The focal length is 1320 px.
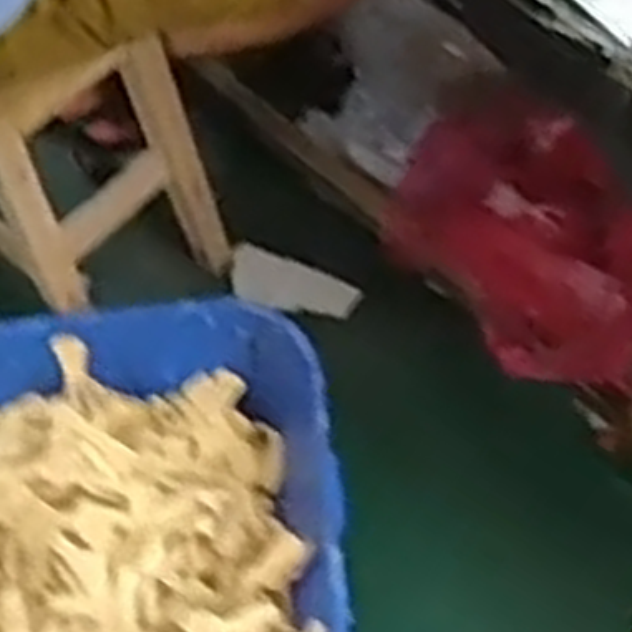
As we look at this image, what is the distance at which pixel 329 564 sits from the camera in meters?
1.439

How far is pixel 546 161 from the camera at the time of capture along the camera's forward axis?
1508 millimetres

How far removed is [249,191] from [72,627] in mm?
633

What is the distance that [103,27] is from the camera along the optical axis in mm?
1322

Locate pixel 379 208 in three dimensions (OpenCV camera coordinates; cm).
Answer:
(8.1, -13.7, 167.4)

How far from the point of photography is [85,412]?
1.552 metres

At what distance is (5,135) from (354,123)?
54.2 centimetres

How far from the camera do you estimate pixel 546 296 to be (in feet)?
4.897

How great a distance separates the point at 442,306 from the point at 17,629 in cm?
67.3

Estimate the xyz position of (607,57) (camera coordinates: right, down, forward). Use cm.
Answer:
(23.5, -20.9, 104.5)

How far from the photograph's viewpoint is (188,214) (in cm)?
169.4

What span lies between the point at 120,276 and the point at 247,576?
17.70 inches

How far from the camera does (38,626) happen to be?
1485mm

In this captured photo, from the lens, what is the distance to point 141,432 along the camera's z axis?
1567mm

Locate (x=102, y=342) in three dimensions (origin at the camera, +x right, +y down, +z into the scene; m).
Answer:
(-0.254, 0.031, 1.603)

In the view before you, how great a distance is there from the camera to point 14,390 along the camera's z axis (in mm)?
1632
